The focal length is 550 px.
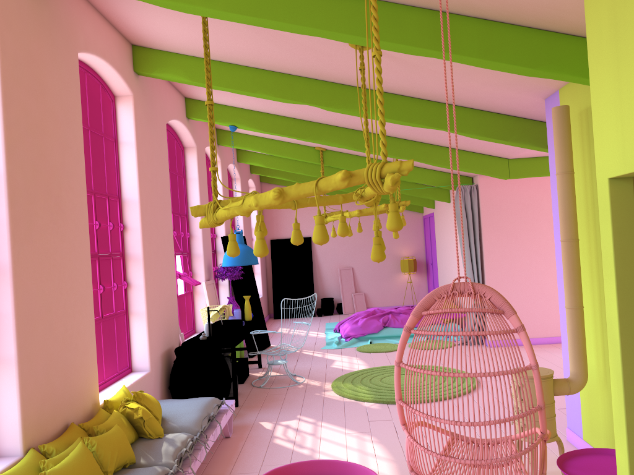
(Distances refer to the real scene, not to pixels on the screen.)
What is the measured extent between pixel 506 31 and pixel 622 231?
1664 millimetres

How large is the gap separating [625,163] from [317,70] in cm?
348

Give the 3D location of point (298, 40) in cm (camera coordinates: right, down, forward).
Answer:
(-16, -174, 470)

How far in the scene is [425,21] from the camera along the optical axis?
3.64m

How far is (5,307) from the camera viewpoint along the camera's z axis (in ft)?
11.1

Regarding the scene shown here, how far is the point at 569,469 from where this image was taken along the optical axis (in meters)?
3.32

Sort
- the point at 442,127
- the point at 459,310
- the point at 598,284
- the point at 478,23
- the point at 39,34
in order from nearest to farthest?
the point at 459,310 < the point at 478,23 < the point at 39,34 < the point at 598,284 < the point at 442,127

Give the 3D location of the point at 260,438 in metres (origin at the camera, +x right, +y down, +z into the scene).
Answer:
(-0.56, 1.95, 5.50)

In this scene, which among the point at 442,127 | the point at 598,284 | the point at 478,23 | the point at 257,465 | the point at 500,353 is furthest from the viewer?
the point at 500,353

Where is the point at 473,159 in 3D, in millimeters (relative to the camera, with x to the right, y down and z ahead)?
(2176, -1170, 7642)

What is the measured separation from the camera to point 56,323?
385cm

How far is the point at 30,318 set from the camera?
11.6 ft

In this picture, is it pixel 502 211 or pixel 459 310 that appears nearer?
pixel 459 310

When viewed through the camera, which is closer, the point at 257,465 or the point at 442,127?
the point at 257,465

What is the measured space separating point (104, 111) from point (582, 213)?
451 centimetres

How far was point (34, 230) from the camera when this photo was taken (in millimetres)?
3665

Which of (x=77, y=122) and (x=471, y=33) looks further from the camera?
(x=77, y=122)

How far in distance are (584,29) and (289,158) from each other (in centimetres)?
666

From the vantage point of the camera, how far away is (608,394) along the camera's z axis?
412 centimetres

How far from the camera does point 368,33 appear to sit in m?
3.66

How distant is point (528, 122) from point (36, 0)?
4.52 metres

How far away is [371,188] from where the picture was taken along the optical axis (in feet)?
10.4

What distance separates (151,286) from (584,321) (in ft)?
13.7
